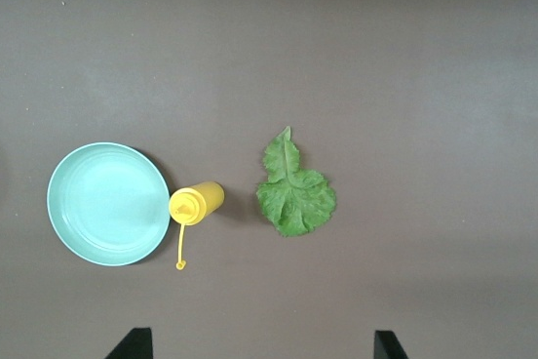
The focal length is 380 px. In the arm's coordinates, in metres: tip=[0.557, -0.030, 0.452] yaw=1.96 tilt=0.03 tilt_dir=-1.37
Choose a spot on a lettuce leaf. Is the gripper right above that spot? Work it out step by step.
Lettuce leaf: pixel (296, 197)
Where the gripper would land: (290, 208)
Error right in the image: about 0.010 m
Error up in the image: about 0.017 m
Image right, in the arm's axes = (cos(yaw), sin(yaw)) = (cos(1.96), sin(1.96)) = (-0.379, 0.925)
Image up, in the arm's axes = (-sin(yaw), cos(yaw)) = (-0.925, -0.379)
Move = error right * image right + error up * image up = 0.010 * (-0.379, 0.925) + 0.017 * (-0.925, -0.379) = (-0.020, 0.003) m
Target = tip + move = (0.557, -0.030) + (-0.020, 0.003) = (0.537, -0.027) m
Length of the move = sqrt((-0.020)^2 + 0.003^2) = 0.02022 m
Lined up (within 0.02 m)? 0.02022 >= 0.02, so no
